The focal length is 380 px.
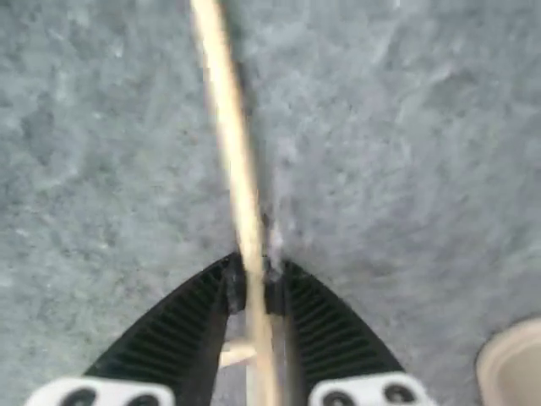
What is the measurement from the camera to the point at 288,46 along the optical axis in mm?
94

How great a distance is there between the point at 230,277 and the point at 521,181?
8.7 cm

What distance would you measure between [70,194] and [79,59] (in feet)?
0.13

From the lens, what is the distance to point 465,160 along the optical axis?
4.17 inches

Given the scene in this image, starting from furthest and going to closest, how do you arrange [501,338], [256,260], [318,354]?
[501,338], [256,260], [318,354]

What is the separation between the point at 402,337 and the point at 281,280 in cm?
5.3

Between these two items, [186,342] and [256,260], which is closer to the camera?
[186,342]

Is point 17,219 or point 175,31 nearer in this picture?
point 175,31

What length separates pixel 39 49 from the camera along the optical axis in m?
0.09

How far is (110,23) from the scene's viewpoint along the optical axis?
91 millimetres

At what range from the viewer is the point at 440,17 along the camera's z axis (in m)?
0.09

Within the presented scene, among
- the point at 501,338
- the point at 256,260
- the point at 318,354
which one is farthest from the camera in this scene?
the point at 501,338

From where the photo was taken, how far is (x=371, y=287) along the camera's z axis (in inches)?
4.93

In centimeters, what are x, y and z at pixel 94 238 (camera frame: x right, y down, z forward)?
(-5.7, 1.1, 11.8)

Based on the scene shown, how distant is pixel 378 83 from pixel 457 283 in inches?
2.79

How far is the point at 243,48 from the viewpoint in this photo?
0.09 m

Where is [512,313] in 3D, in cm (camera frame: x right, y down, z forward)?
(7.9, 3.7, 12.9)

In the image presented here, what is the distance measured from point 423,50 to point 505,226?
0.06 meters

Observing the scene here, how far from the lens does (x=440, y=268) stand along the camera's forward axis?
0.12 m

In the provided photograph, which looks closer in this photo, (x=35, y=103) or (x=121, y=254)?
(x=35, y=103)

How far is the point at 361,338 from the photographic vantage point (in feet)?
0.30

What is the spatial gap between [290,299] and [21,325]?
0.325ft

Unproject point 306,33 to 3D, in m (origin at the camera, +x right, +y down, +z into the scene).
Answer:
(0.007, -0.041, 0.092)
